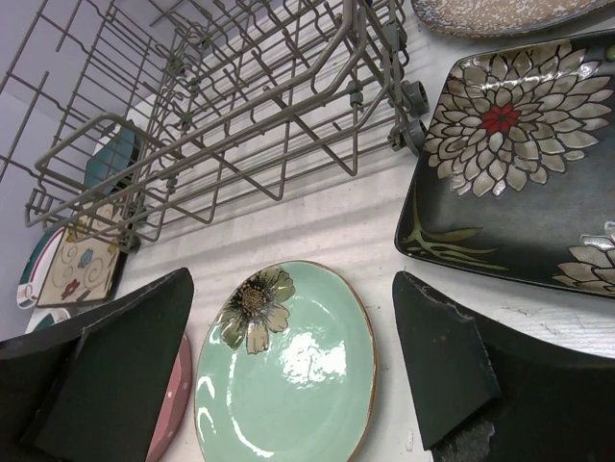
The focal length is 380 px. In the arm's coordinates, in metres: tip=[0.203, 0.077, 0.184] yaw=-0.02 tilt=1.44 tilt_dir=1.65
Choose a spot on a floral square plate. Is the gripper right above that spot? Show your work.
Floral square plate: pixel (511, 194)
Spot straight below the gripper: (436, 355)
Offset right in the image ≈ 0.075 m
Offset up in the image ≈ 0.107 m
Image right, in the arm's axes = (cos(yaw), sin(yaw)) = (cos(-0.02), sin(-0.02)) = (1.000, -0.020)
Image up, in the arm's axes = (-sin(yaw), cos(yaw)) = (0.020, 1.000)
Move = offset right × image right + offset up × image up = 0.075 × (1.000, -0.020) + 0.107 × (0.020, 1.000) = (0.077, 0.105) m
New position = tip + move = (0.203, 0.077) + (0.077, 0.105) = (0.280, 0.182) m
Length of the move = √(0.077² + 0.105²) = 0.130 m
Lined up (within 0.02 m)? 0.130 ≥ 0.02, so no
